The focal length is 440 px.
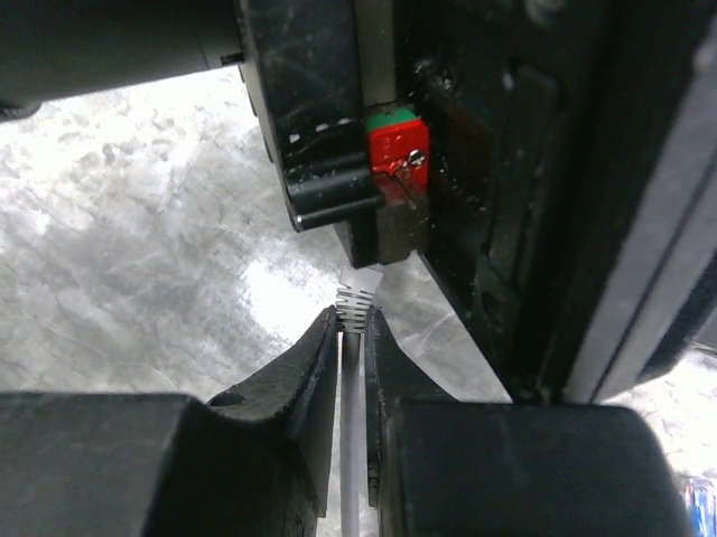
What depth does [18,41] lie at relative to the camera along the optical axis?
0.163 ft

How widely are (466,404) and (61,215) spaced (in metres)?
0.202

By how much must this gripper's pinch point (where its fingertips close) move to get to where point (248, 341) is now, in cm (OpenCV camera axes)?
(-4.1, 1.1, 2.4)

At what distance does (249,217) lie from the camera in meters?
0.173

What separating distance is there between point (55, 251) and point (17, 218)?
22 mm

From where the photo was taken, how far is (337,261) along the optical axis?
0.556 feet

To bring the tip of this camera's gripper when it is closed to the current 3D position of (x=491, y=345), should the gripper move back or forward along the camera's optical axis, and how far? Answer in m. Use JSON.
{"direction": "back", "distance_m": 0.094}

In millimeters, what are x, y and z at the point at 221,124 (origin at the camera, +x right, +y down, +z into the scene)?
(-58, -56, 174)

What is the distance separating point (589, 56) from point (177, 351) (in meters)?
0.179

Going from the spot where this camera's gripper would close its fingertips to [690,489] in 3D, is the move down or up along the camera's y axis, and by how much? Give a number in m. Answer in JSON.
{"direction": "down", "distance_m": 0.062}

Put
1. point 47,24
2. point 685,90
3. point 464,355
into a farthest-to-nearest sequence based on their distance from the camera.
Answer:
point 464,355 → point 47,24 → point 685,90

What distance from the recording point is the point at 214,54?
6.0 centimetres

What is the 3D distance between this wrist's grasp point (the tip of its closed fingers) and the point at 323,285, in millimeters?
26

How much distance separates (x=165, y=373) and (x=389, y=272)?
9.9 cm

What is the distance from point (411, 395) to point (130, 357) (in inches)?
5.73

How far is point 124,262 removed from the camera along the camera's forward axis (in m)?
0.178

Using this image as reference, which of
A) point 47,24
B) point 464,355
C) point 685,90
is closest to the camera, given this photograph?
point 685,90

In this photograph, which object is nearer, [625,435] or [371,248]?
[625,435]

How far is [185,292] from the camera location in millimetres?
175

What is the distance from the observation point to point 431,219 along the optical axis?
67mm

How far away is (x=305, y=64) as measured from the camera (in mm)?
49

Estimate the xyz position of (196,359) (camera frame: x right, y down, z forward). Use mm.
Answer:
(-68, 37, 175)

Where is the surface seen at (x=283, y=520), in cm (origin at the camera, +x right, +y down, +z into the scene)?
(-1.2, 3.6, 6.2)

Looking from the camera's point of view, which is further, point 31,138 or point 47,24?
point 31,138

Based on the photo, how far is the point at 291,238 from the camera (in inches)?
6.74

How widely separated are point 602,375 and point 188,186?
167mm
